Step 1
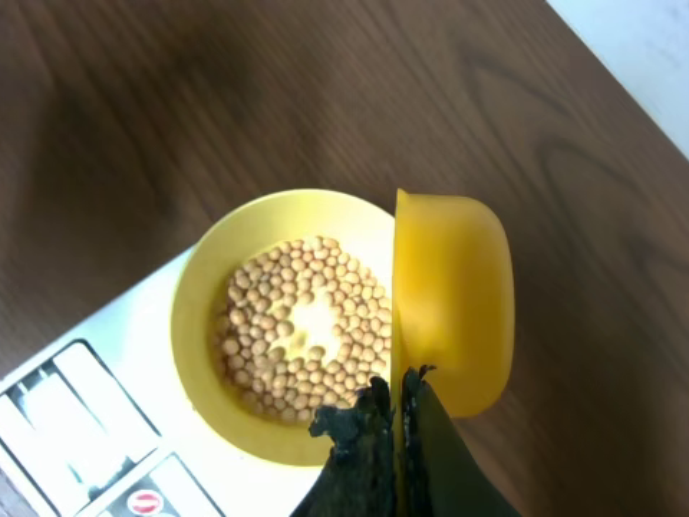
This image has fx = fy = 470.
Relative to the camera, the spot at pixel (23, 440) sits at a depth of 23.1 cm.
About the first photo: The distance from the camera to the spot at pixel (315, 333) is 23.7 cm.
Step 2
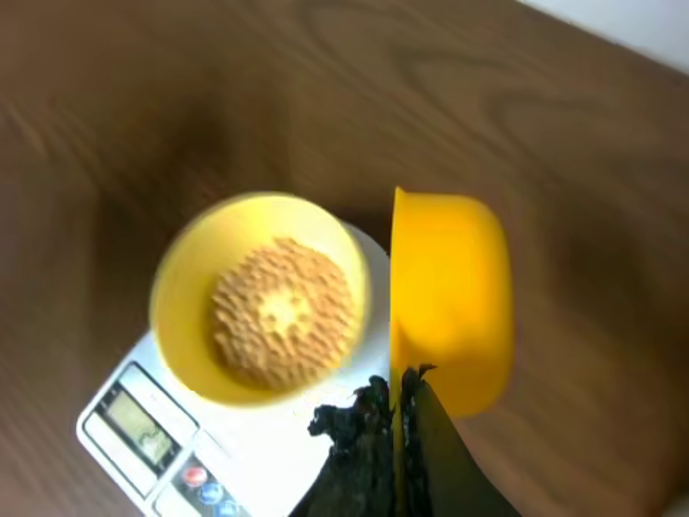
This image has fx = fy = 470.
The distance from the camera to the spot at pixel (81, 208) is 39.7 cm.
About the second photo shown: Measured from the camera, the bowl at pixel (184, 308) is 27.6 cm away.
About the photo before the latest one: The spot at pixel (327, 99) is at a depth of 31.9 cm.
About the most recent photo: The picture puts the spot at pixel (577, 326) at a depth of 29.8 cm.
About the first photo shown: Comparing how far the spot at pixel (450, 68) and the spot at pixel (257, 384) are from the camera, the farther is the spot at pixel (450, 68).
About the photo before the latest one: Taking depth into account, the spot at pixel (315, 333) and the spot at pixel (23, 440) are 14.5 cm apart.
